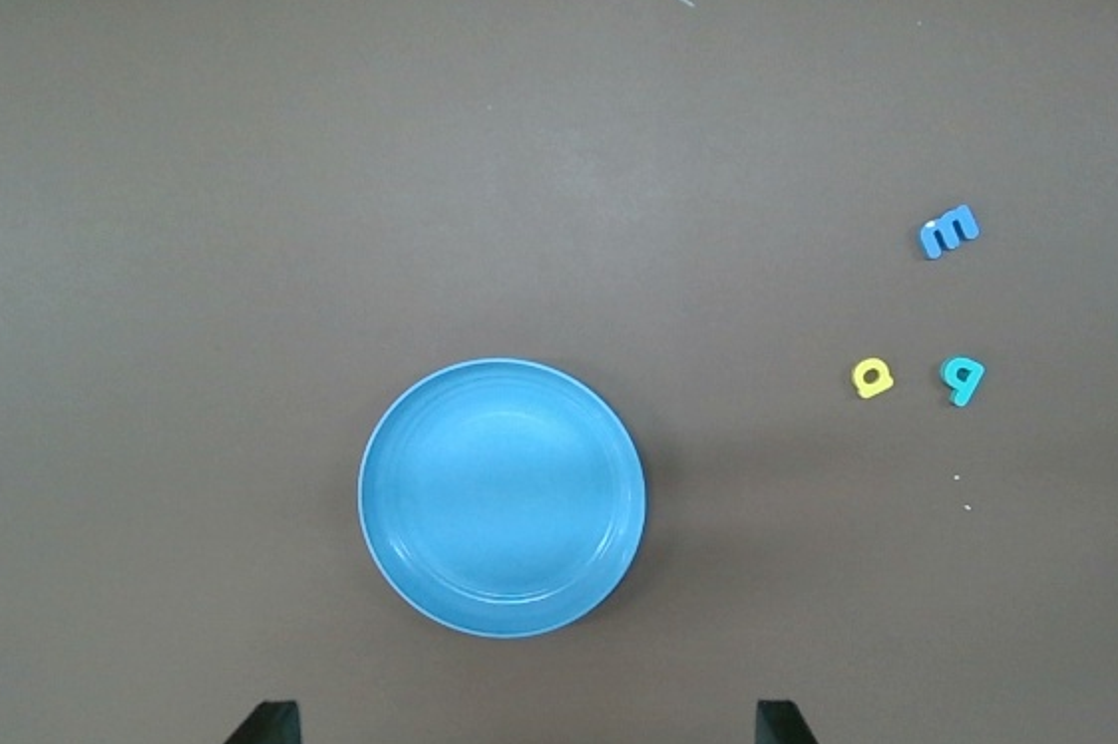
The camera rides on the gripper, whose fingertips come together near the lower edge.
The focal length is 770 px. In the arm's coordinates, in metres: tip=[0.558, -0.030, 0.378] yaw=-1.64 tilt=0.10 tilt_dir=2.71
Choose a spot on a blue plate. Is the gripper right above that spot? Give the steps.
Blue plate: at (500, 492)
Where the gripper would land: (583, 417)
Error right in the picture ≈ -0.060 m
Error up in the picture ≈ -0.053 m
Picture right, in the arm's axes = (cos(yaw), sin(yaw)) = (cos(-1.64), sin(-1.64)) = (-0.069, -0.998)
Picture up, in the arm's axes = (-sin(yaw), cos(yaw)) = (0.998, -0.069)
Move = error right · picture right + error up · picture up = -0.060 · (-0.069, -0.998) + (-0.053) · (0.998, -0.069) = (-0.049, 0.064) m
Target = tip + move = (0.558, -0.030) + (-0.049, 0.064) = (0.509, 0.034) m
Length of the move = √((-0.049)² + 0.064²) = 0.081 m
Lined up (within 0.02 m)? 0.081 ≥ 0.02, so no
